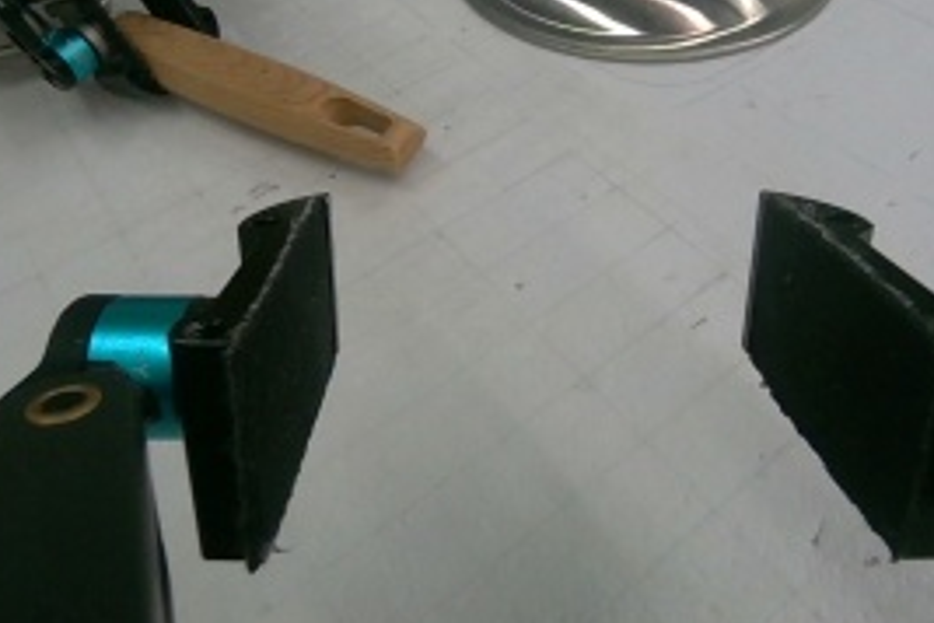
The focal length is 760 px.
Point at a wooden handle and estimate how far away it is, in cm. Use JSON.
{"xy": [239, 85], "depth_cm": 23.2}
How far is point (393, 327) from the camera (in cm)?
18.9
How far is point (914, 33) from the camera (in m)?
0.251
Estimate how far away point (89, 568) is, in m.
0.048
